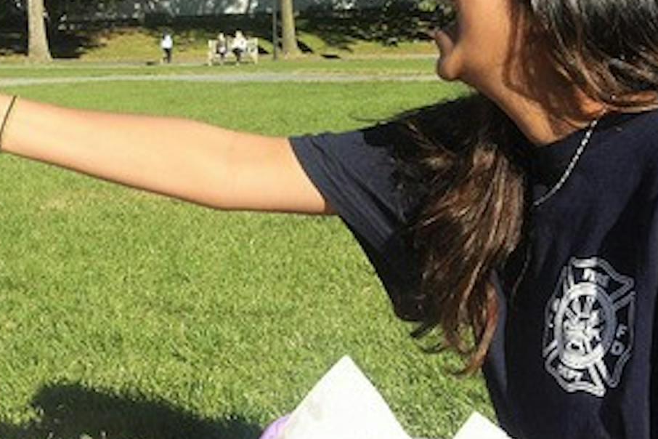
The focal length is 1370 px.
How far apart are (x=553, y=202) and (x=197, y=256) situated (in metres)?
5.52

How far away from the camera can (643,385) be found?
8.00ft

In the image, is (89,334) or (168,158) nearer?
(168,158)

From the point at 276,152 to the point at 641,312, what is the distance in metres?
1.17

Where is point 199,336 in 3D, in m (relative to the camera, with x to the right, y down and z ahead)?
(-0.58, 0.52, 6.14)

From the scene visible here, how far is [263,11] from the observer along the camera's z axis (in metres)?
60.9

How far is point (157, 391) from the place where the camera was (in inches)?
210

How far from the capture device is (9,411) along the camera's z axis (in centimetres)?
504

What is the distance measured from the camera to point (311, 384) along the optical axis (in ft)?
17.9

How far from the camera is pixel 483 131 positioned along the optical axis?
2.97 m

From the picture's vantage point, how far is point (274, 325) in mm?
6398

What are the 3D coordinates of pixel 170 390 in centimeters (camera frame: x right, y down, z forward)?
(-62, 67, 534)

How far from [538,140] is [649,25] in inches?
14.5

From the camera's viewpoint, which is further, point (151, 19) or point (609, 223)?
point (151, 19)

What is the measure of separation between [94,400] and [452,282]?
2.61m

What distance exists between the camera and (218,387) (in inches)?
211

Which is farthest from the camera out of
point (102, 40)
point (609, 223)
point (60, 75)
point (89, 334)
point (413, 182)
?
point (102, 40)

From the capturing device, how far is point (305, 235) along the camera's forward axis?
29.3 feet

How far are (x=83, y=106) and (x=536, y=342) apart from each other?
20.3m

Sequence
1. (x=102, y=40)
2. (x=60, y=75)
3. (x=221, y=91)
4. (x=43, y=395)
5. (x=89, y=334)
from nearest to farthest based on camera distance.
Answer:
(x=43, y=395)
(x=89, y=334)
(x=221, y=91)
(x=60, y=75)
(x=102, y=40)

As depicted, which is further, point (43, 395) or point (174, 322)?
point (174, 322)

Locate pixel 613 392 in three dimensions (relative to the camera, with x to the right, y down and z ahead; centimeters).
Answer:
(50, 30, 250)

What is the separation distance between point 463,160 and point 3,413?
2645 millimetres
